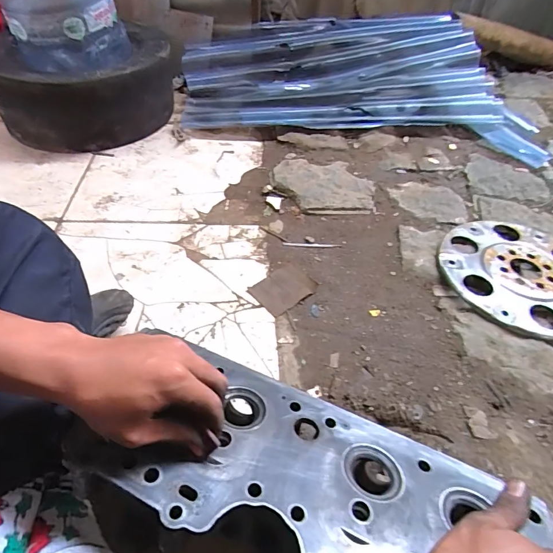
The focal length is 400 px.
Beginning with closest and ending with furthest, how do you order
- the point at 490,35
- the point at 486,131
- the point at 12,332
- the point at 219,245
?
the point at 12,332
the point at 219,245
the point at 486,131
the point at 490,35

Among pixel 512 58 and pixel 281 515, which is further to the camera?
pixel 512 58

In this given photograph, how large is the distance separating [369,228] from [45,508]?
2.114 feet

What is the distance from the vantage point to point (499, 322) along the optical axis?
612 mm

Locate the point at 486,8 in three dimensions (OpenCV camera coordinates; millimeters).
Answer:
(632, -814, 1200)

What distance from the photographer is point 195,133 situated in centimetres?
100.2

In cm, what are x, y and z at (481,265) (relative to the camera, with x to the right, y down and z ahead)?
(33.9, -1.9, 68.4)

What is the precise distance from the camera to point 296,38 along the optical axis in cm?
111.0

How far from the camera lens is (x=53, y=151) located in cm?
90.7

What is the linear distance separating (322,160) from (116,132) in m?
0.486

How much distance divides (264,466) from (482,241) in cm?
57.9

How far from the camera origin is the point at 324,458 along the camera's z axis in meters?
0.363

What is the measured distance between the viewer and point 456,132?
975 mm

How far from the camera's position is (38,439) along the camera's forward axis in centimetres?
34.7

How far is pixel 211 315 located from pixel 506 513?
426 mm

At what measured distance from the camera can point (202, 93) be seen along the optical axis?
1088 millimetres

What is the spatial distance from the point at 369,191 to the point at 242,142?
360mm

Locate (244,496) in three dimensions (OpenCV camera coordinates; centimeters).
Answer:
(-2.6, 17.1, 32.0)

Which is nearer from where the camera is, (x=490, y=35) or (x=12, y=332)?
(x=12, y=332)

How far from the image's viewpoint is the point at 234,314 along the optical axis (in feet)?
2.048

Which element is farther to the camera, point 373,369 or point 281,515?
point 373,369

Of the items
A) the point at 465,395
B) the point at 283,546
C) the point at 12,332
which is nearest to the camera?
the point at 12,332

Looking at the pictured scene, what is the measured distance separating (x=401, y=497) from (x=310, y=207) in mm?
558
